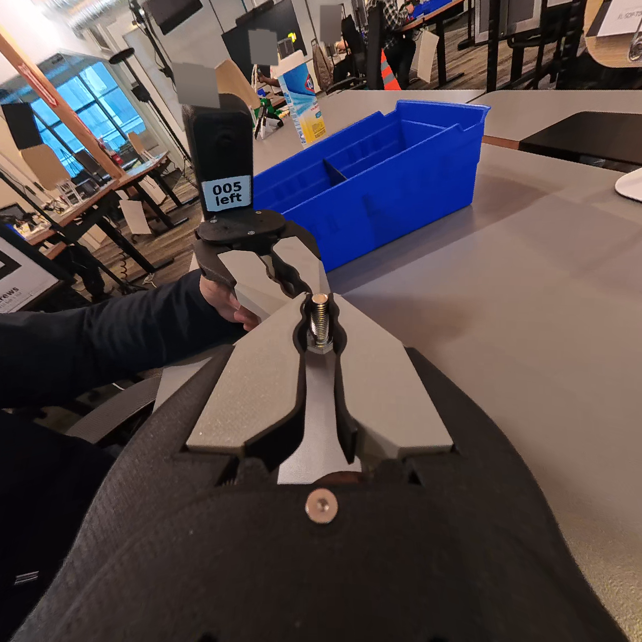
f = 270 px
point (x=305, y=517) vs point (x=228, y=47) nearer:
point (x=305, y=517)
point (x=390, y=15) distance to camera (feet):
10.5
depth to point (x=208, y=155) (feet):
0.6
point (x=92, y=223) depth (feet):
6.5
